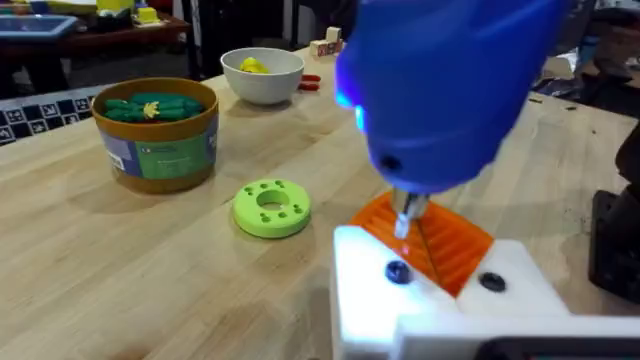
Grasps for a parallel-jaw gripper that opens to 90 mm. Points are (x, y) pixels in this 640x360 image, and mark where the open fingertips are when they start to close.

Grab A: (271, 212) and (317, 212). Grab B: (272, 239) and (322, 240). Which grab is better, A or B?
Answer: A

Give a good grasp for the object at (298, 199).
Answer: [[272, 207], [280, 253]]

